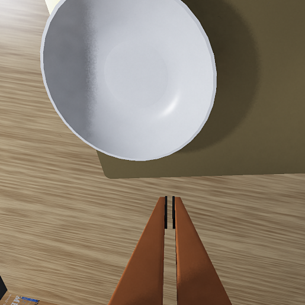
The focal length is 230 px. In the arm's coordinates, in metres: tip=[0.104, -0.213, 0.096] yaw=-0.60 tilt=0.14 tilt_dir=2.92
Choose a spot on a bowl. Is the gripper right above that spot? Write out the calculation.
Bowl: at (128, 71)
Where the gripper would land: (185, 116)
Offset right in the image ~ -0.067 m
Offset up in the image ~ 0.044 m
Image right, in the arm's axes = (cos(yaw), sin(yaw)) = (cos(-0.60), sin(-0.60)) = (0.825, -0.565)
Image up, in the arm's axes = (-sin(yaw), cos(yaw)) = (0.565, 0.825)
Move = offset right * image right + offset up * image up = -0.067 * (0.825, -0.565) + 0.044 * (0.565, 0.825) = (-0.030, 0.074) m
New position = tip + move = (0.104, -0.213) + (-0.030, 0.074) = (0.074, -0.139) m
Distance to move = sqrt((-0.030)**2 + 0.074**2) = 0.080 m
Lined up (within 0.02 m)? 0.080 >= 0.02, so no
